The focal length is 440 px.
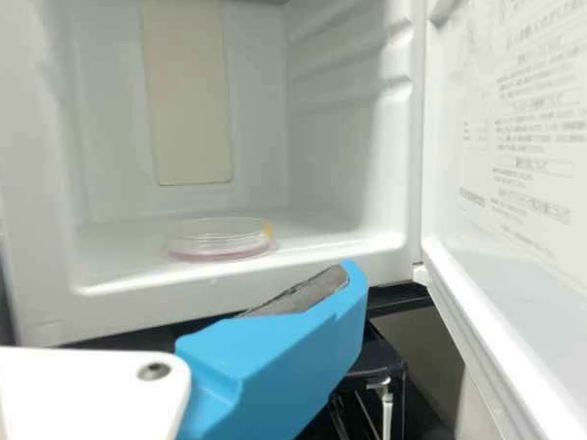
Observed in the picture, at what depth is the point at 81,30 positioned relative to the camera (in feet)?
1.62

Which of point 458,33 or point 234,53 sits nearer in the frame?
point 458,33

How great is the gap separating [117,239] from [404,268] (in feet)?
0.90

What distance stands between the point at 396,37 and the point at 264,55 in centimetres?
23.5

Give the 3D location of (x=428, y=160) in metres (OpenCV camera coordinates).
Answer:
(0.113, -0.050, 0.367)

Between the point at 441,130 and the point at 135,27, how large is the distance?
0.37 meters

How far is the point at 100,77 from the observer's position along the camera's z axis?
509 mm

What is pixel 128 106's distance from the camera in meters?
0.52

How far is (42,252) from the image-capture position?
28.0 centimetres

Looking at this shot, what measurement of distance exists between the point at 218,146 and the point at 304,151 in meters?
0.11

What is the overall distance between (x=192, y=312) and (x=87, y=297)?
0.07m

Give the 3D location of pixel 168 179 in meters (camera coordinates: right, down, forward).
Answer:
(-0.158, -0.051, 0.556)

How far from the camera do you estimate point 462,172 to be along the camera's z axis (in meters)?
0.30

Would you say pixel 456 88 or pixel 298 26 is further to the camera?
pixel 298 26

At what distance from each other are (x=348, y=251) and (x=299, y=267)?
0.05m

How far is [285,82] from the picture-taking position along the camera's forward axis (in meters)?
0.58

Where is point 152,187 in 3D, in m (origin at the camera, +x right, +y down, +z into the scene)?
(-0.177, -0.041, 0.552)

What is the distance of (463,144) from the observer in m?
0.30

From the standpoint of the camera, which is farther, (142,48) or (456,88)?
(142,48)

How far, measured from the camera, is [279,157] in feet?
1.96

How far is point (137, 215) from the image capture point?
55.2cm
